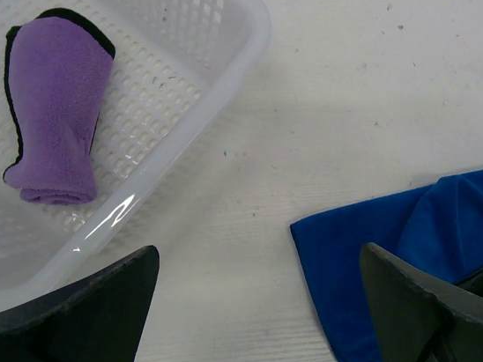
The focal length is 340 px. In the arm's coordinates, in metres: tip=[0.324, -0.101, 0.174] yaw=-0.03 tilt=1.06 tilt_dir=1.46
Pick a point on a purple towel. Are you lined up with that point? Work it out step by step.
Purple towel: at (58, 55)
Spot straight below the gripper: (241, 258)
Offset right in the picture ≈ -0.141 m
Offset up in the picture ≈ 0.144 m
Picture right, in the arm's axes = (cos(yaw), sin(yaw)) = (cos(-0.03), sin(-0.03)) = (1.000, -0.030)
Picture up, in the arm's axes = (-sin(yaw), cos(yaw)) = (0.030, 1.000)
Move = offset right × picture right + offset up × picture up = -0.141 × (1.000, -0.030) + 0.144 × (0.030, 1.000) = (-0.137, 0.148) m
Target = tip + move = (0.324, -0.101) + (-0.137, 0.148) = (0.187, 0.047) m
Length of the move = √((-0.137)² + 0.148²) = 0.202 m
Lined up (within 0.02 m)? 0.202 ≥ 0.02, so no
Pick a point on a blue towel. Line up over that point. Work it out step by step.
Blue towel: at (438, 226)
Spot straight below the gripper: (241, 258)
Offset right in the picture ≈ 0.193 m
Offset up in the picture ≈ 0.031 m
Picture right, in the arm's axes = (cos(yaw), sin(yaw)) = (cos(-0.03), sin(-0.03)) = (1.000, -0.030)
Picture up, in the arm's axes = (-sin(yaw), cos(yaw)) = (0.030, 1.000)
Move = offset right × picture right + offset up × picture up = 0.193 × (1.000, -0.030) + 0.031 × (0.030, 1.000) = (0.194, 0.025) m
Target = tip + move = (0.324, -0.101) + (0.194, 0.025) = (0.518, -0.076) m
Length of the move = √(0.194² + 0.025²) = 0.196 m
Lined up before the move (within 0.02 m)? 0.196 ≥ 0.02, so no
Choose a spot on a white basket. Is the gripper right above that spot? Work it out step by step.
White basket: at (188, 35)
Spot straight below the gripper: (241, 258)
Offset right in the picture ≈ -0.053 m
Offset up in the picture ≈ 0.189 m
Picture right, in the arm's axes = (cos(yaw), sin(yaw)) = (cos(-0.03), sin(-0.03)) = (1.000, -0.030)
Picture up, in the arm's axes = (-sin(yaw), cos(yaw)) = (0.030, 1.000)
Move = offset right × picture right + offset up × picture up = -0.053 × (1.000, -0.030) + 0.189 × (0.030, 1.000) = (-0.047, 0.191) m
Target = tip + move = (0.324, -0.101) + (-0.047, 0.191) = (0.277, 0.090) m
Length of the move = √((-0.047)² + 0.191²) = 0.197 m
Lined up (within 0.02 m)? 0.197 ≥ 0.02, so no
